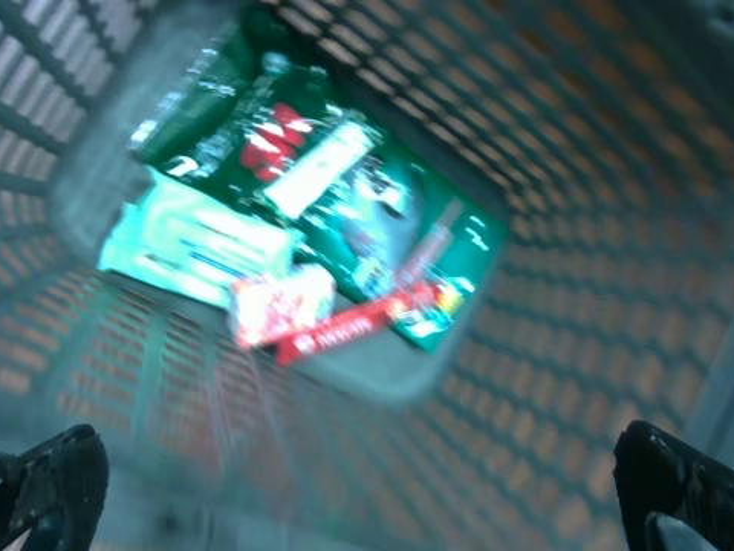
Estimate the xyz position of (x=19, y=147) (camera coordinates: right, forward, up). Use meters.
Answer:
(-0.187, 0.263, 0.068)

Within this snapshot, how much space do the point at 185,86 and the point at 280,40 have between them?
7.8cm

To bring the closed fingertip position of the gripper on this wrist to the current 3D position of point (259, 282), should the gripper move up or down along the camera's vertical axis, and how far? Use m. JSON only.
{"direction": "up", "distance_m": 0.029}

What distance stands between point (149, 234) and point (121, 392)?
151 millimetres

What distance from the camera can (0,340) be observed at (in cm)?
19.6

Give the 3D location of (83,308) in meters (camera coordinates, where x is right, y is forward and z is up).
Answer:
(-0.155, 0.270, -0.018)

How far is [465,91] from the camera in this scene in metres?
0.346

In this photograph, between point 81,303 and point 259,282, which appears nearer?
point 81,303

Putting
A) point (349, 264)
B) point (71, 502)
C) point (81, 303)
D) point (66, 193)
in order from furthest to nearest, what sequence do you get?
point (349, 264) > point (66, 193) > point (81, 303) > point (71, 502)

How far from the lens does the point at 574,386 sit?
0.353 m

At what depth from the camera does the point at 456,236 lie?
0.442 meters

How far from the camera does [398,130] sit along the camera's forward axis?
0.414 m

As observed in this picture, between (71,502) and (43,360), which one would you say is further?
(43,360)

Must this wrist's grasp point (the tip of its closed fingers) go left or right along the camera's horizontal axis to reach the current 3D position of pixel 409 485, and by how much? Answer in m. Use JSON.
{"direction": "right", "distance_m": 0.026}

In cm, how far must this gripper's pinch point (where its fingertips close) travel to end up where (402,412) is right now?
34.6

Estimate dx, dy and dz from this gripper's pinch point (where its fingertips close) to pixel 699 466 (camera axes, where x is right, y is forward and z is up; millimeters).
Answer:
(52, -20, 5)

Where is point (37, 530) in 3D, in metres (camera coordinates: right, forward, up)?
(-0.051, 0.075, -0.039)

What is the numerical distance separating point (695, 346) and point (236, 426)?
0.272 m

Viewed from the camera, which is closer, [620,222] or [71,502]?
[71,502]

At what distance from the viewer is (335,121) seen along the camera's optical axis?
1.285 ft

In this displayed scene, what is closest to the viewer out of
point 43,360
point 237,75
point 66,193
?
point 43,360

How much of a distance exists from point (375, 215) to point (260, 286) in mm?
117

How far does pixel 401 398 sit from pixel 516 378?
104 millimetres

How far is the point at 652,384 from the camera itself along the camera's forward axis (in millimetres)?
312

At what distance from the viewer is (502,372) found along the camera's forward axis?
0.406 metres

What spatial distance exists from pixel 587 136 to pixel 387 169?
0.504 feet

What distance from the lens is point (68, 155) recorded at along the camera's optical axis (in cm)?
33.0
